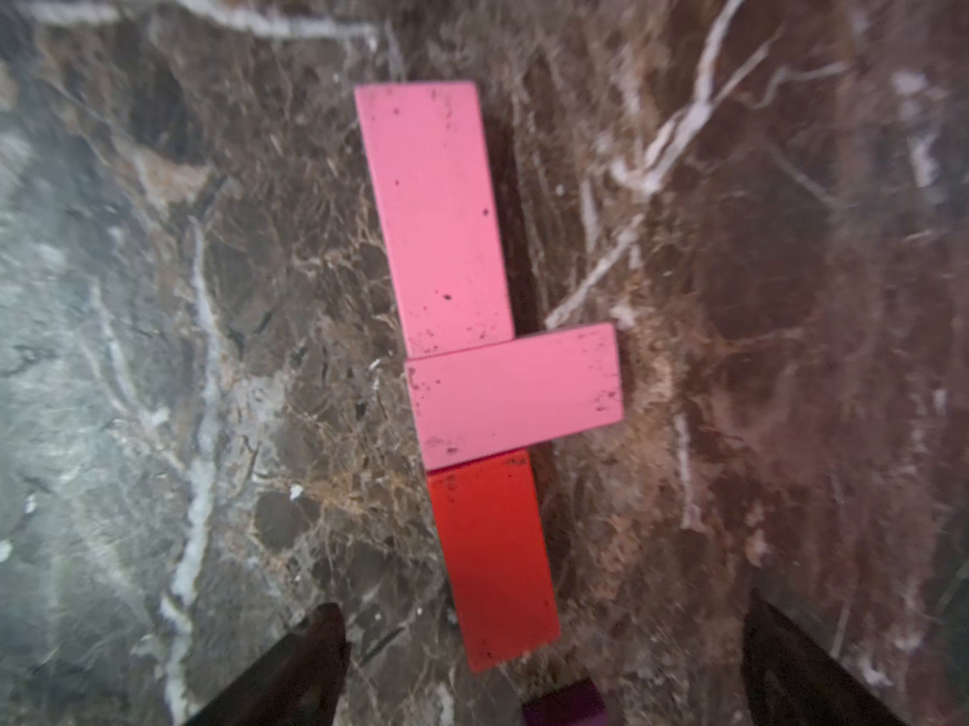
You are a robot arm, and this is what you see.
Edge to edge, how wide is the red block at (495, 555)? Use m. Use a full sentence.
The red block at (495, 555) is roughly 0.030 meters across.

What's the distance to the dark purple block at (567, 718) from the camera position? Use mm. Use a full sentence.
Seen from the camera, the dark purple block at (567, 718) lies at a depth of 145 millimeters.

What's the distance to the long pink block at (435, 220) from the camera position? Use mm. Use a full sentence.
The depth of the long pink block at (435, 220) is 107 millimeters.

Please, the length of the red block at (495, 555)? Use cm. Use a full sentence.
The maximum extent of the red block at (495, 555) is roughly 6.1 centimeters.

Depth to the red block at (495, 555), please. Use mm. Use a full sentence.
The depth of the red block at (495, 555) is 126 millimeters.

